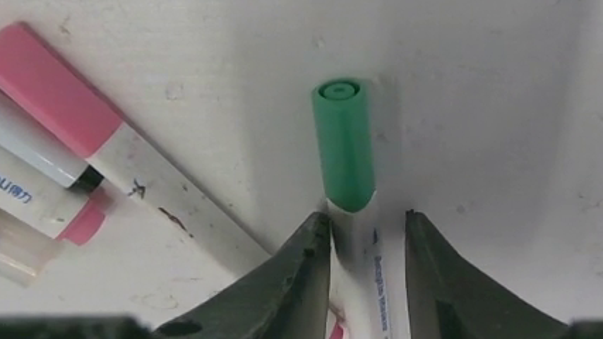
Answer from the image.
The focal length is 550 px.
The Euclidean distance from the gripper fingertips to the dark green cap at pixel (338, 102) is 0.043 metres.
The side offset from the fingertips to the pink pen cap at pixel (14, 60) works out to 0.073 metres left.
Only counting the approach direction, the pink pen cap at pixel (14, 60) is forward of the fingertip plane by 0.006 metres.
